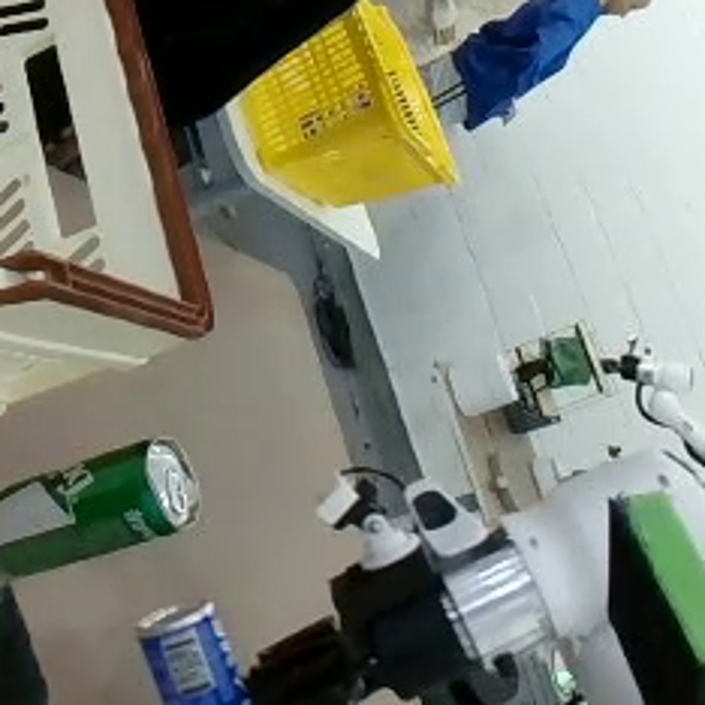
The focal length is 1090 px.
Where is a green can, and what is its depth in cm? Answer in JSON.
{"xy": [125, 498], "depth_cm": 54.2}
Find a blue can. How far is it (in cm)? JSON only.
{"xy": [185, 643], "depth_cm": 63.2}
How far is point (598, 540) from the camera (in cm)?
63.9
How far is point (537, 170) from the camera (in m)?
4.611
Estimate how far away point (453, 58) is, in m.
3.767
